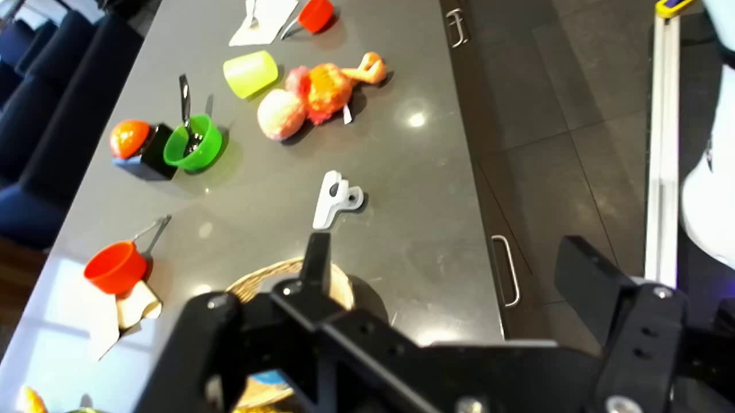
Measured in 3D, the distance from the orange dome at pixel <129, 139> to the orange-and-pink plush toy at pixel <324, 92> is 400 millimetres.
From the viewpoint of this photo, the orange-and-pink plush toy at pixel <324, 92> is 646 millimetres away.
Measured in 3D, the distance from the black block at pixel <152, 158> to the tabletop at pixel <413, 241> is 560 millimetres.
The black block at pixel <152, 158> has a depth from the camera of 796 millimetres.
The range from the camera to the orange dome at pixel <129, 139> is 779 millimetres.
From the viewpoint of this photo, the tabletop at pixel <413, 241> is 513 millimetres away.
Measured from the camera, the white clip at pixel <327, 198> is 591 millimetres away.
